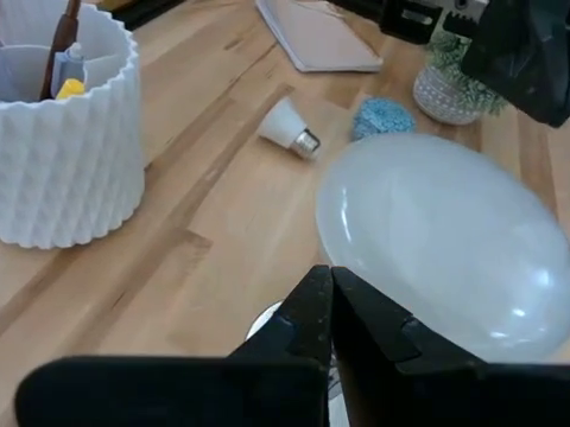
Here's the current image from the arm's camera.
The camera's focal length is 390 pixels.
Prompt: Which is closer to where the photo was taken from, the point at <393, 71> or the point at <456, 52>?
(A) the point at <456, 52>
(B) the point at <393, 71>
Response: (A)

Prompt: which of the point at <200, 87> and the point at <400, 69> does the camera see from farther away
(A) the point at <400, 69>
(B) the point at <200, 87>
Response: (A)

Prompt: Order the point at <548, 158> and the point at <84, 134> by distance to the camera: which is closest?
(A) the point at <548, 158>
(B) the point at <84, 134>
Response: (B)

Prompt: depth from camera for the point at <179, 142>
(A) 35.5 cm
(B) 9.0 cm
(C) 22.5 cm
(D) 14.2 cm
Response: (A)

